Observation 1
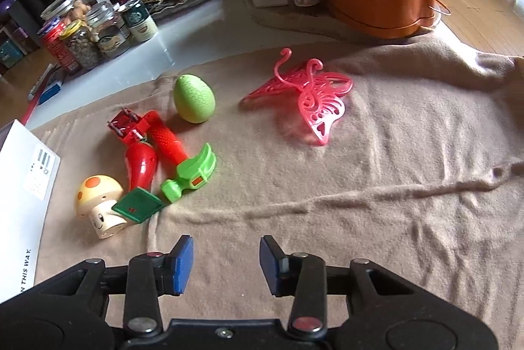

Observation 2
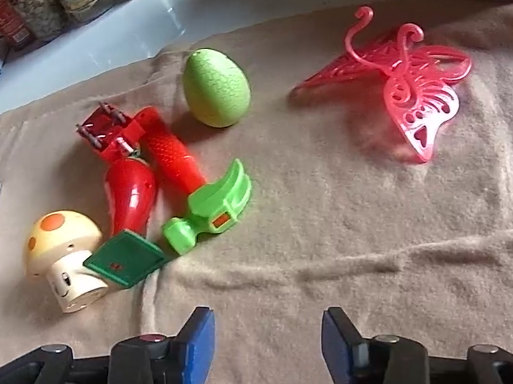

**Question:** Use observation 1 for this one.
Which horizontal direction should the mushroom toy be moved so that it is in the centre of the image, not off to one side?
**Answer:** Right.

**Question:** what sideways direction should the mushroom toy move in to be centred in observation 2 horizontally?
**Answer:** Right.

